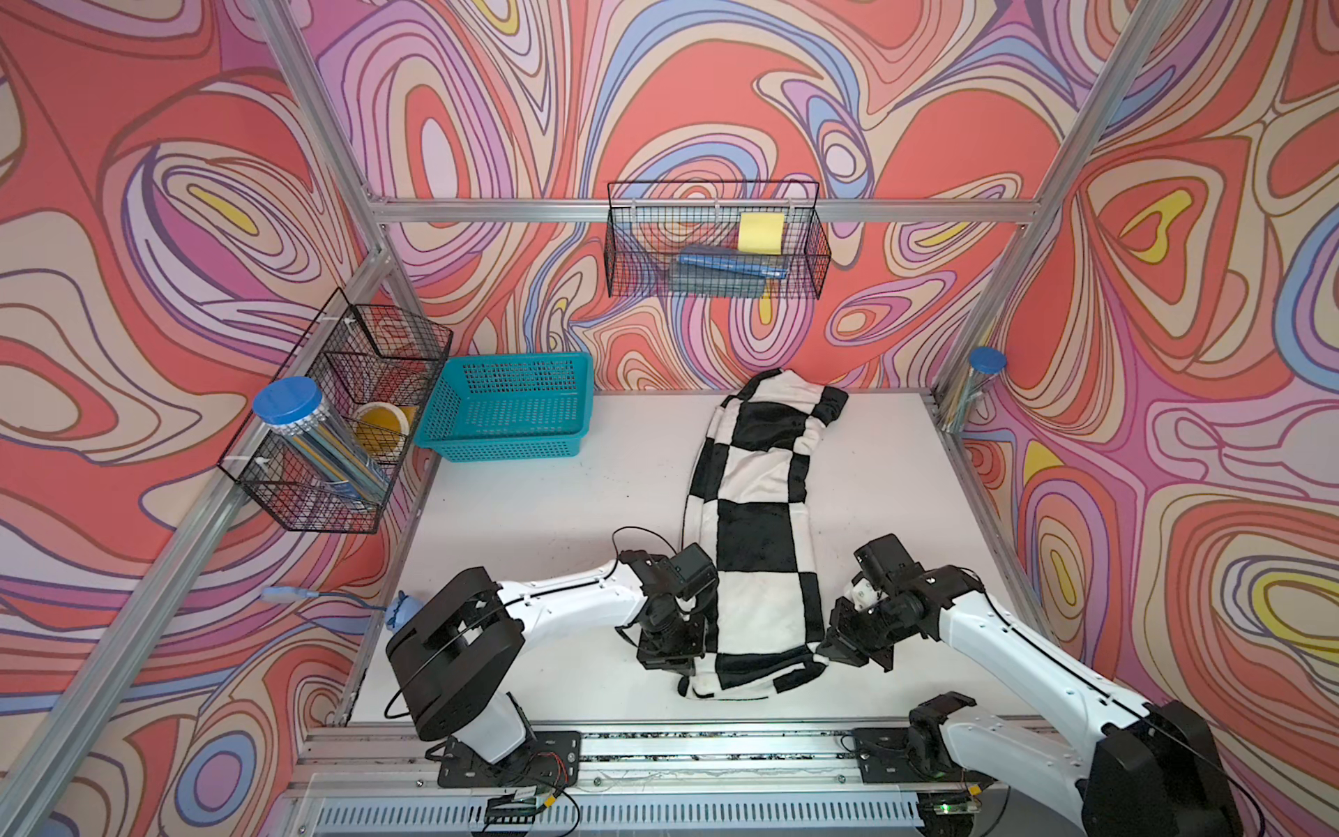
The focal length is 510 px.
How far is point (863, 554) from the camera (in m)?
0.715
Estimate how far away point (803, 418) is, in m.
1.131
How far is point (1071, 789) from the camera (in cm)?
47.0
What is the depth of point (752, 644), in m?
0.861
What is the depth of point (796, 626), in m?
0.861
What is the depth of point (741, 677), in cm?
78.8
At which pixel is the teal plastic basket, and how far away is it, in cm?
(547, 411), 119.4 cm
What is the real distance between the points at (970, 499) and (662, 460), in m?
0.645
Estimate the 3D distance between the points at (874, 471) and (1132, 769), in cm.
71.8
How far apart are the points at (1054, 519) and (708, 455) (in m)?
0.637
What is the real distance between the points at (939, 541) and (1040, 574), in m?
0.178
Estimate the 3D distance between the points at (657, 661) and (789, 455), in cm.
52.7
